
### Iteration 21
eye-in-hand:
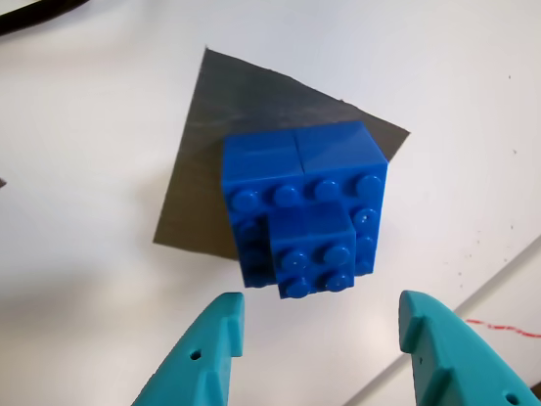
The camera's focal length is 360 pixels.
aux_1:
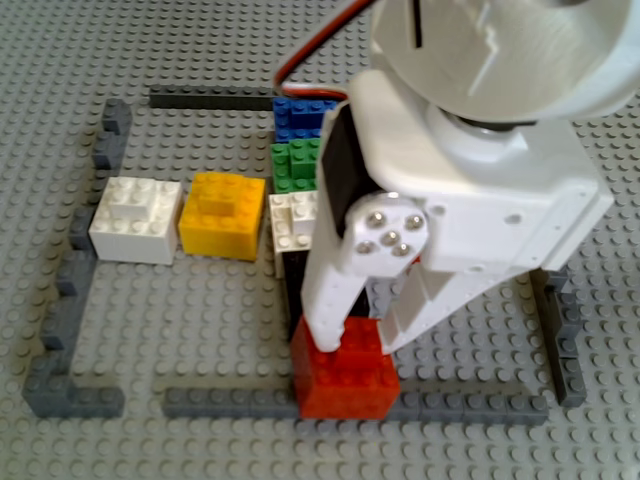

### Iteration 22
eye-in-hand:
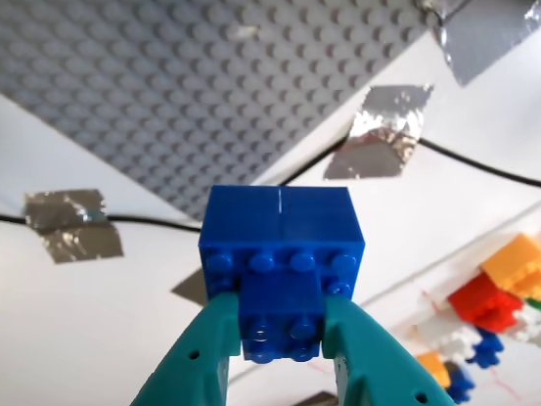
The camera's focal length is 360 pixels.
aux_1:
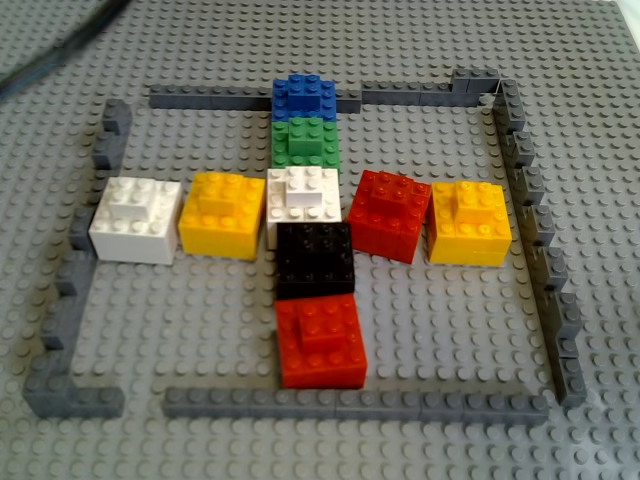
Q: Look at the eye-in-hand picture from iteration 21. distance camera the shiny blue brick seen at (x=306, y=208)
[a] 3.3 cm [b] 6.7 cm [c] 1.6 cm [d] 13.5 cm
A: [b]

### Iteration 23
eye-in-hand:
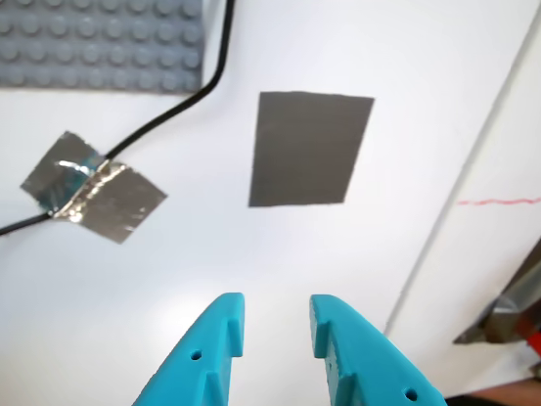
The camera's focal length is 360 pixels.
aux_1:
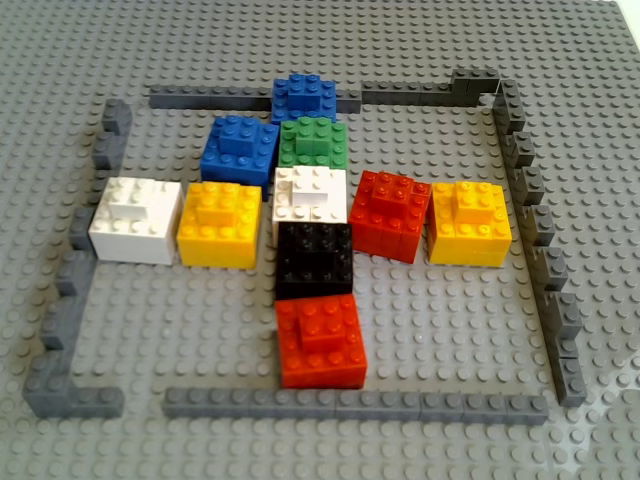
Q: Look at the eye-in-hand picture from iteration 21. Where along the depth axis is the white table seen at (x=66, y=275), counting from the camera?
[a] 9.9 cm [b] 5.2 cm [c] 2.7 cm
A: [a]
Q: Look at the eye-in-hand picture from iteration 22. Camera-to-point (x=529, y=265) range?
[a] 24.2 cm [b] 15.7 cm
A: [a]
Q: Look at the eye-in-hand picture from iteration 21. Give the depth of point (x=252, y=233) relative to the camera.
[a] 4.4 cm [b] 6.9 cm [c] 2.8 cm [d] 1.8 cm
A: [b]
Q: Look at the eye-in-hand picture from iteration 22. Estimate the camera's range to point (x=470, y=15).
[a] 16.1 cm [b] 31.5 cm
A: [a]
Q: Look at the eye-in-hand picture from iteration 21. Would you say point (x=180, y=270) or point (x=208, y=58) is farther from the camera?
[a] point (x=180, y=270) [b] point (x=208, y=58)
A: [a]
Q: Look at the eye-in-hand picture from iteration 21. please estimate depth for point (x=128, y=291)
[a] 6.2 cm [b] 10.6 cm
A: [b]
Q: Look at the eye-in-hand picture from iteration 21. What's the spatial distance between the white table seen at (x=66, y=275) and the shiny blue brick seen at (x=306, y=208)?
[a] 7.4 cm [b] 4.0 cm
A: [a]
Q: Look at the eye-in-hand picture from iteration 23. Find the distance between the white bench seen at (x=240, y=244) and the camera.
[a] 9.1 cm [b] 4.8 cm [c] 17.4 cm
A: [c]
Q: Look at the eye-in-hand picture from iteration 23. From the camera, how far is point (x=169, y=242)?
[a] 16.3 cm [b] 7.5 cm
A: [a]
